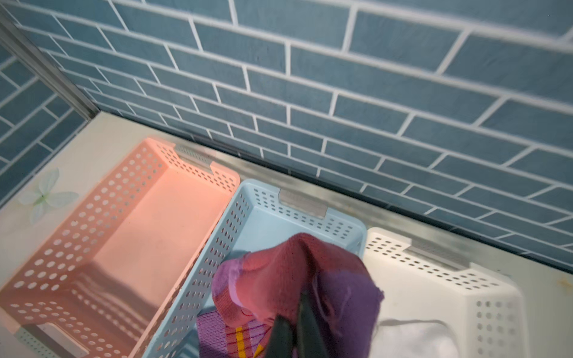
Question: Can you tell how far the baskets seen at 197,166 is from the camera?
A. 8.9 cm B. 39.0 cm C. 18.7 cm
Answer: B

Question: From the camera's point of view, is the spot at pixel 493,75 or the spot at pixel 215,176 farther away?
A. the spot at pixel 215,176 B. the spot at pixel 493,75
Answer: A

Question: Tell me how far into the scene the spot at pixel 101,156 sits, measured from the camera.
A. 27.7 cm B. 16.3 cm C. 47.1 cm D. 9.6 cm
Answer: C

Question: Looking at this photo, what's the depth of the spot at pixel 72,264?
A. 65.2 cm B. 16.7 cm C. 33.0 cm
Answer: C

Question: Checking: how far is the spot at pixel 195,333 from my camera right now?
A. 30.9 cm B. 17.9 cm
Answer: A

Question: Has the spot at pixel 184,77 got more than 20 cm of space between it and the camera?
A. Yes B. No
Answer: A

